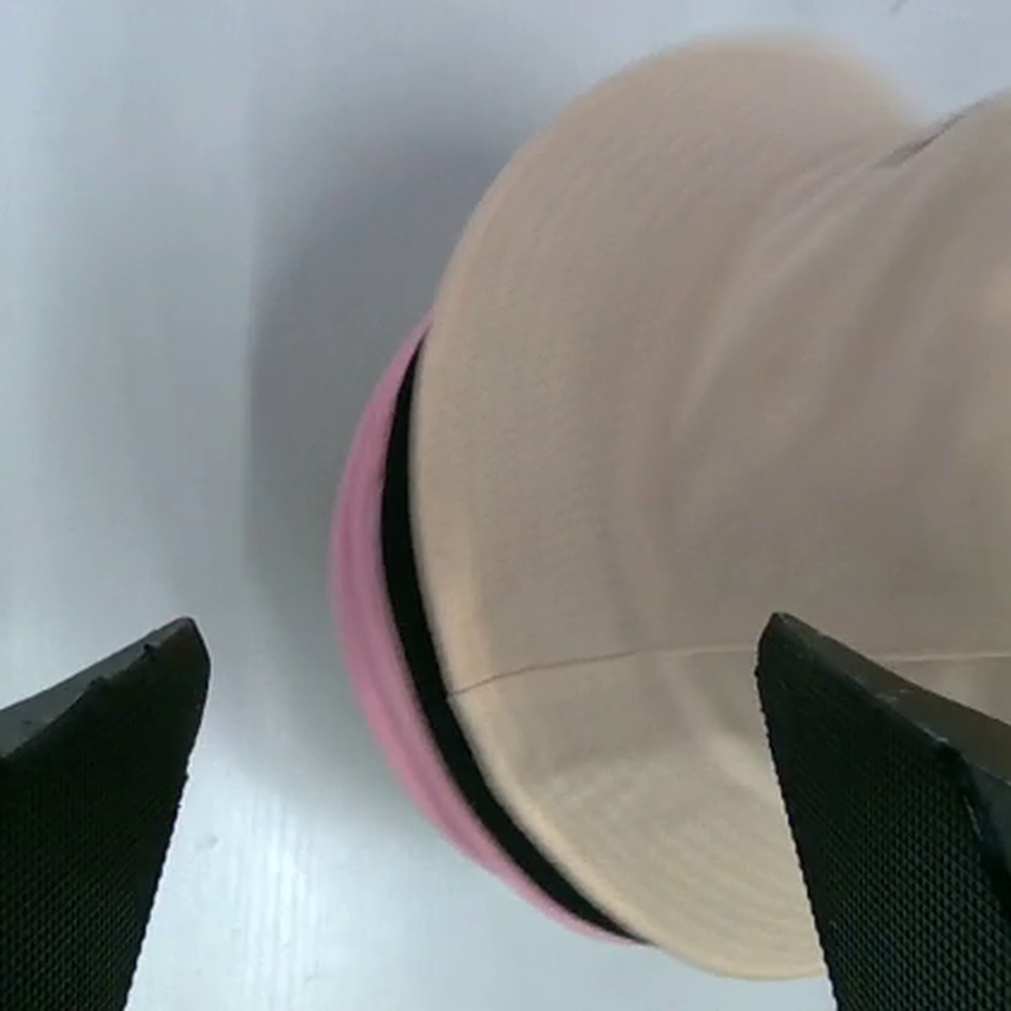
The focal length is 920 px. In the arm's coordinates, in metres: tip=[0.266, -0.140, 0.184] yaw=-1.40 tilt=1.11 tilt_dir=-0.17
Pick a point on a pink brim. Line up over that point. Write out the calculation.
Pink brim: at (372, 650)
Going straight down, the gripper lands at: (205, 637)
Error right in the picture: about 0.023 m
Error up in the picture: about -0.004 m
Picture right, in the arm's axes = (cos(yaw), sin(yaw)) = (cos(-1.40), sin(-1.40)) = (0.170, -0.985)
Picture up, in the arm's axes = (-sin(yaw), cos(yaw)) = (0.985, 0.170)
Move = error right * picture right + error up * picture up = 0.023 * (0.170, -0.985) + (-0.004) * (0.985, 0.170) = (0.000, -0.023) m
New position = tip + move = (0.266, -0.140) + (0.000, -0.023) = (0.266, -0.163) m
Distance to move = sqrt(0.000^2 + (-0.023)^2) = 0.023 m
Lined up before the move (within 0.02 m)? 0.023 >= 0.02, so no
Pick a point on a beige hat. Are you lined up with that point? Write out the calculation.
Beige hat: at (786, 348)
Going straight down, the gripper lands at: (205, 637)
Error right in the picture: about 0.065 m
Error up in the picture: about 0.057 m
Picture right, in the arm's axes = (cos(yaw), sin(yaw)) = (cos(-1.40), sin(-1.40)) = (0.170, -0.985)
Picture up, in the arm's axes = (-sin(yaw), cos(yaw)) = (0.985, 0.170)
Move = error right * picture right + error up * picture up = 0.065 * (0.170, -0.985) + 0.057 * (0.985, 0.170) = (0.067, -0.054) m
New position = tip + move = (0.266, -0.140) + (0.067, -0.054) = (0.333, -0.194) m
Distance to move = sqrt(0.067^2 + (-0.054)^2) = 0.086 m
Lined up (within 0.02 m)? 0.086 >= 0.02, so no
